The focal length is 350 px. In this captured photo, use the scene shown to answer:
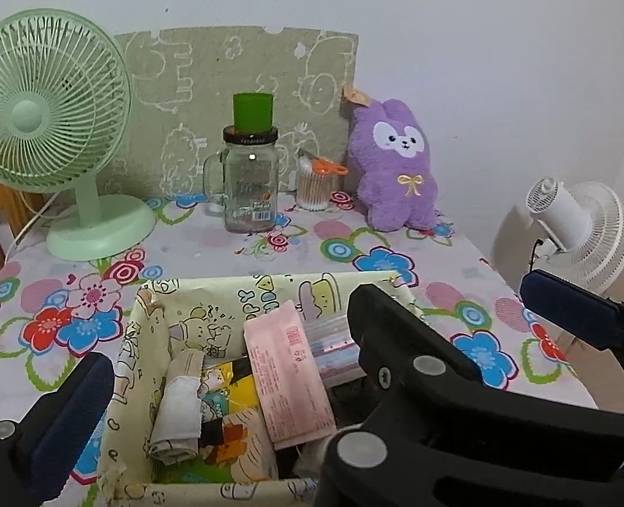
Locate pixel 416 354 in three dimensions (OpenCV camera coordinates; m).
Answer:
(0.025, 0.024, 0.079)

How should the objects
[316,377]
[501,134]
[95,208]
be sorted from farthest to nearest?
[501,134]
[95,208]
[316,377]

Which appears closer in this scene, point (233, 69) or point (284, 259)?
point (284, 259)

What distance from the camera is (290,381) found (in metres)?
0.20

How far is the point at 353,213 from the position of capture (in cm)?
56.0

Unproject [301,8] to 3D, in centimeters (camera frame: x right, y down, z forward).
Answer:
(-0.1, -37.3, 45.0)

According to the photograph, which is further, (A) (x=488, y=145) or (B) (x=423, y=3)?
(A) (x=488, y=145)

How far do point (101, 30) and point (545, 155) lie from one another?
2.981 feet

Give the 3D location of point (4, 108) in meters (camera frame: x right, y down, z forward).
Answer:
(-0.294, -0.147, 0.227)

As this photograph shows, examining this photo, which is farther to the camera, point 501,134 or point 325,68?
point 501,134

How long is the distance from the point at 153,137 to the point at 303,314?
41.5 centimetres

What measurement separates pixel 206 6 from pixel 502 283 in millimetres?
576

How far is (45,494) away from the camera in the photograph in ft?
0.17

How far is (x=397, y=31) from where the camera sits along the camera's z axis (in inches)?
19.66

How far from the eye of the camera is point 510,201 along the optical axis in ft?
2.49

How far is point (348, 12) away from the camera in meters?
0.47

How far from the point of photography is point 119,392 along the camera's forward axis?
15.3 centimetres

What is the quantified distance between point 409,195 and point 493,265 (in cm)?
51.1

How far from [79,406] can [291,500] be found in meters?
0.10

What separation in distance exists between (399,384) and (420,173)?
0.49 meters

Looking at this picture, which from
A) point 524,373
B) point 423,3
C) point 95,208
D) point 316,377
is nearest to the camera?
point 316,377

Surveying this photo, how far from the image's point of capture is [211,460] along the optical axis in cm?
16.6

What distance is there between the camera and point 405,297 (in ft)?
0.82
